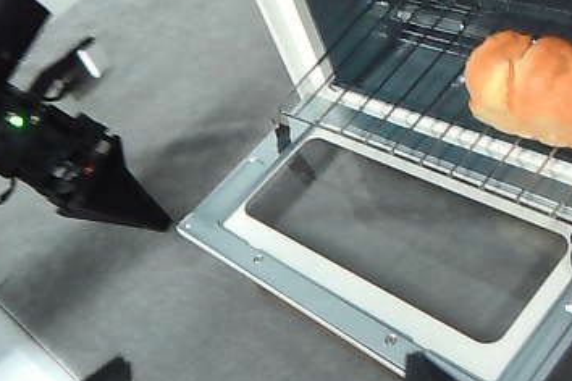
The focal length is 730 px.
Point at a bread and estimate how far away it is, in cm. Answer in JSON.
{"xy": [553, 92], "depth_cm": 41.6}
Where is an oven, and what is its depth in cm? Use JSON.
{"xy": [417, 226], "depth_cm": 54.0}
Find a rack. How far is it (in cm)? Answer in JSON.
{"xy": [385, 86], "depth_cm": 59.1}
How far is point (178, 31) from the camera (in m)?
0.82
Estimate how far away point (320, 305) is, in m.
0.48
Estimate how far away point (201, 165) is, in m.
0.67
